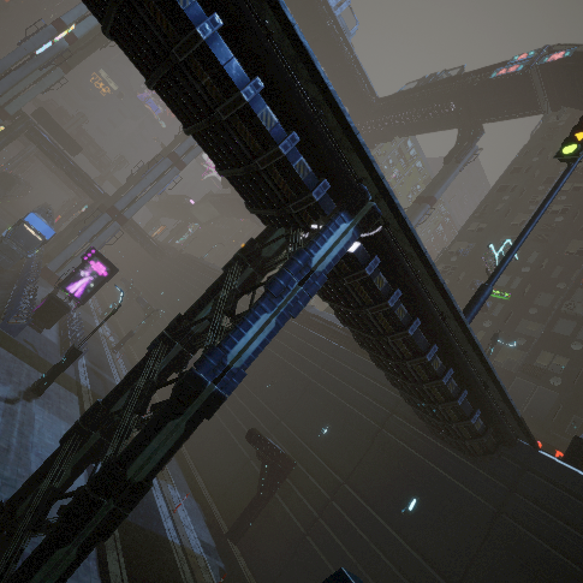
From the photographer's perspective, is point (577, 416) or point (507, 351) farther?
point (507, 351)

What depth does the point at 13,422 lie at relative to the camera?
13.7m

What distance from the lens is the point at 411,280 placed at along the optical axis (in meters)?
11.0

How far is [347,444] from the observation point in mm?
20937

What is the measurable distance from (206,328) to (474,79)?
129 feet

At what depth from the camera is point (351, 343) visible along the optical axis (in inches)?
1018

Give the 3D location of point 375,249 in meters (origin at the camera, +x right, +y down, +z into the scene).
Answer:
(2.24, -1.17, 10.39)

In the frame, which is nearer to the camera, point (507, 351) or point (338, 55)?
point (507, 351)

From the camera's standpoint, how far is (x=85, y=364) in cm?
2576

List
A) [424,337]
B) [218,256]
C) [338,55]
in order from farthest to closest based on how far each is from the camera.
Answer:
[218,256] → [338,55] → [424,337]

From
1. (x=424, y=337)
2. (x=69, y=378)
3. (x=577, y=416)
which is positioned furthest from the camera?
(x=577, y=416)

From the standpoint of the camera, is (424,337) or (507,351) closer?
(424,337)

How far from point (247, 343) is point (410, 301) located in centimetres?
526

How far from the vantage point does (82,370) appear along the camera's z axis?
79.3 ft

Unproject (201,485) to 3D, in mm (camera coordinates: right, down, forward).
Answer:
(-5534, 11626, 24058)

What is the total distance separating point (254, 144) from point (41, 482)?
9636mm

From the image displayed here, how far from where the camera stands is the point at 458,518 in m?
16.1

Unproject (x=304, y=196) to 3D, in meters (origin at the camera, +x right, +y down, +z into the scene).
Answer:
(0.29, -2.25, 8.87)

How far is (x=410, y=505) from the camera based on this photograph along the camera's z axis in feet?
56.6

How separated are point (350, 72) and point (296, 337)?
3511 cm

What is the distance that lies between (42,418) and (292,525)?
490 inches

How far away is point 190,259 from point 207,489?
36.7 metres

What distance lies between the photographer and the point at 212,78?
24.3 feet
